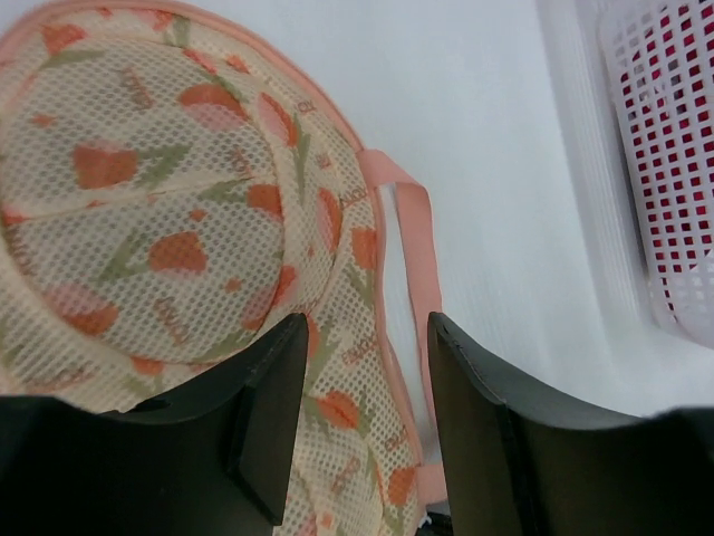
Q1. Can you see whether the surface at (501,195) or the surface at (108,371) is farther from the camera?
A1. The surface at (501,195)

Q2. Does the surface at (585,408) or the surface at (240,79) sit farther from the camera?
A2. The surface at (240,79)

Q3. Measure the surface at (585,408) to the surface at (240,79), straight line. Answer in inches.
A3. 8.3 inches

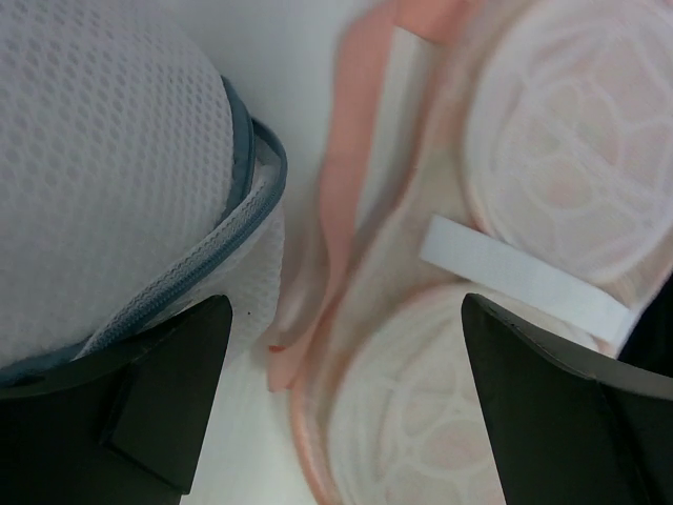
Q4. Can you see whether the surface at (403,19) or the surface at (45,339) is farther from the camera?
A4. The surface at (403,19)

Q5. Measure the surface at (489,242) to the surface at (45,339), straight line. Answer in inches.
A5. 6.8 inches

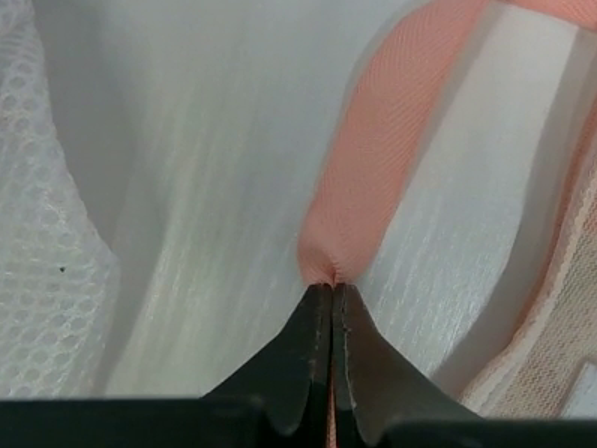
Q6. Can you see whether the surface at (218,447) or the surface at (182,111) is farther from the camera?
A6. The surface at (182,111)

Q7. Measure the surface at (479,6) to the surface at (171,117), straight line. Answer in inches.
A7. 3.1 inches

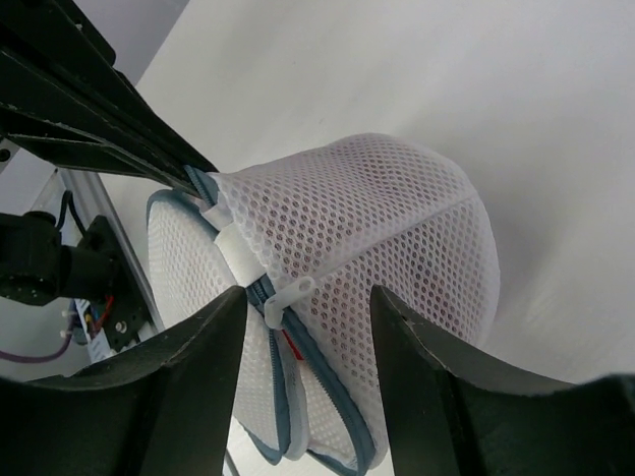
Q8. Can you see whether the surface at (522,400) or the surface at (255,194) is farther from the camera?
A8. The surface at (255,194)

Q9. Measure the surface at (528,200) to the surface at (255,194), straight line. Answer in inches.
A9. 7.7 inches

